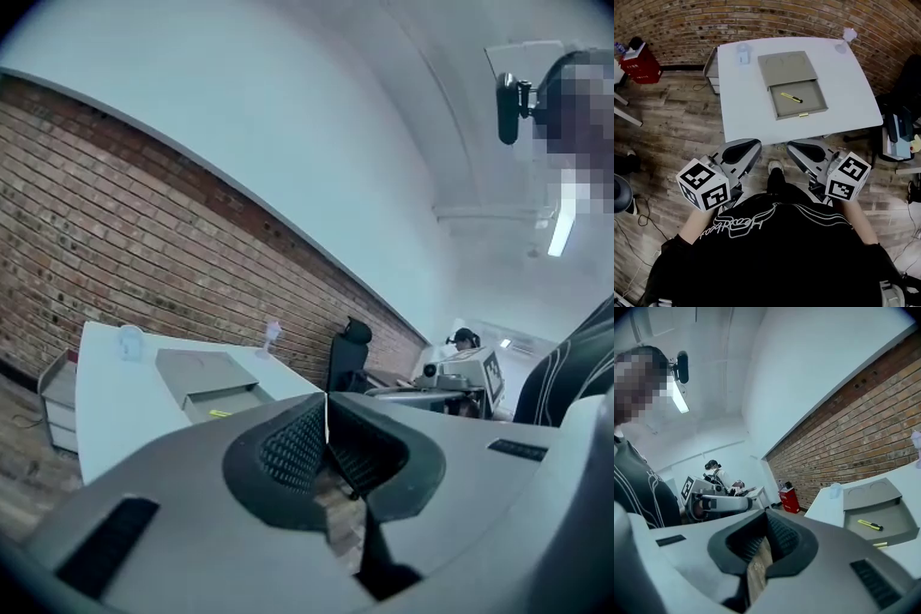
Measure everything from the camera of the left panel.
### Estimate how far pixel 312,364 lies from pixel 461,264 in the physical scene. Use centimetres. No need to be exact.
It's about 344 centimetres.

### With the box at 196,370 as zero, what's the depth of pixel 296,211 (centimetres)? No need to be exact.
Close to 47 centimetres.

### How far into the scene is pixel 285,262, counting from the camera (centimetres)? No need to be exact.
106 centimetres or so.

### If I'm looking through this camera, how far away is pixel 312,364 (centimetres)? No need to be exact.
Around 137 centimetres.

### Estimate the distance between the camera and pixel 461,264. Use centimetres. No need to be exact.
Close to 273 centimetres.

### Estimate how far from the lens pixel 185,321 is. Use centimetres. No need to be exact.
Approximately 83 centimetres.

